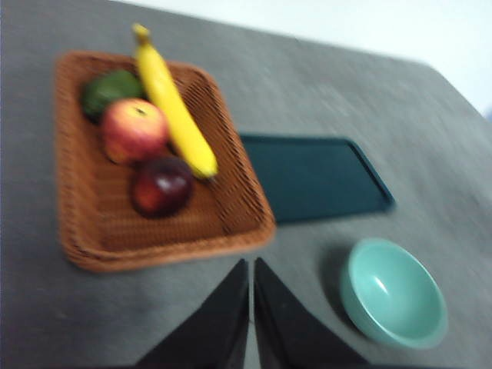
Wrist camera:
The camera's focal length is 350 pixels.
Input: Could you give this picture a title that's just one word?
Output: Produce
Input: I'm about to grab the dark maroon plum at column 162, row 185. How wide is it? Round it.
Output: 3 inches.
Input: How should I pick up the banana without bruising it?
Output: Hold it gently around the middle and lift it without squeezing.
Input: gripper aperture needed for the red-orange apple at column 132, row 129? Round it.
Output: 3 inches.
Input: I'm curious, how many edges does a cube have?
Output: Twelve edges
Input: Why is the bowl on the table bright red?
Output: It's actually pale mint green.
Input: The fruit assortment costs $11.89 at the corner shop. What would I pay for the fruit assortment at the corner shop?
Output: $11.89
